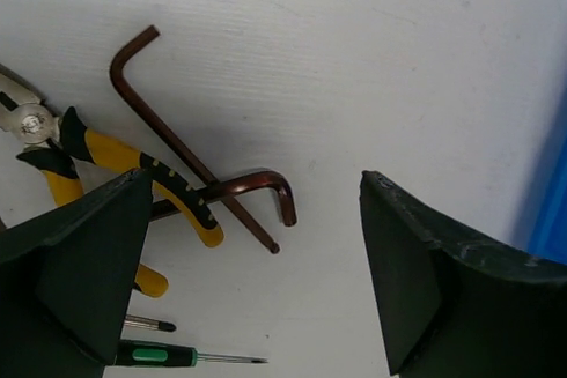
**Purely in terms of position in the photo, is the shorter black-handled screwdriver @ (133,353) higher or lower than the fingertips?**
lower

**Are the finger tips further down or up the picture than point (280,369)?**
up

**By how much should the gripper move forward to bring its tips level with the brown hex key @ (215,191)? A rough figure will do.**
5 centimetres

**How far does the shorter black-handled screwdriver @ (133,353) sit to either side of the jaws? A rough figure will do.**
left 8 centimetres

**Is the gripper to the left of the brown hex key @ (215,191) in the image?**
no

